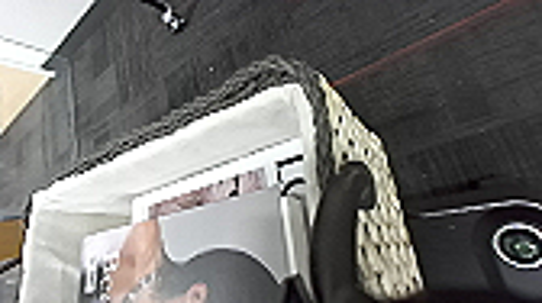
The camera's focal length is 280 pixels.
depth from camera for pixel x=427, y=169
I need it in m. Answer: Depth: 0.655 m.
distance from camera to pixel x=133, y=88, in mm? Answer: Pixel x=133, y=88 sits about 1350 mm away.
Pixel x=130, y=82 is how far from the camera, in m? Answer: Maybe 1.372 m.
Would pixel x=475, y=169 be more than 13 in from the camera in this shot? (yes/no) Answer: yes
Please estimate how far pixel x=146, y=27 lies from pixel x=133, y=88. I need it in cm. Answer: Around 29.2 cm.
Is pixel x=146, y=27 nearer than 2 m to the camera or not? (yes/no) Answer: yes
